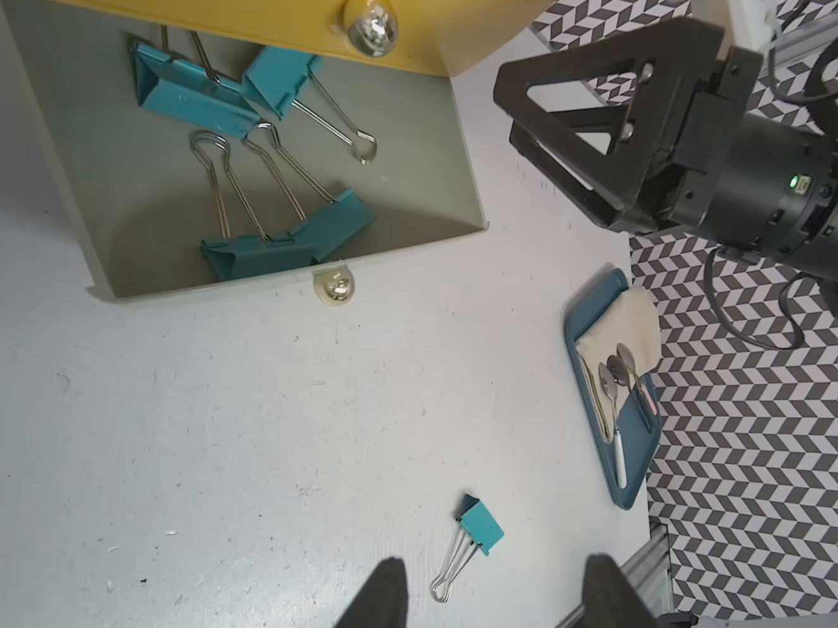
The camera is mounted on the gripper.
In the photo, the teal binder clip at pixel (185, 91) is found to the left of the gripper.
The camera sees the teal binder clip at pixel (185, 91) at a depth of 22.7 centimeters.
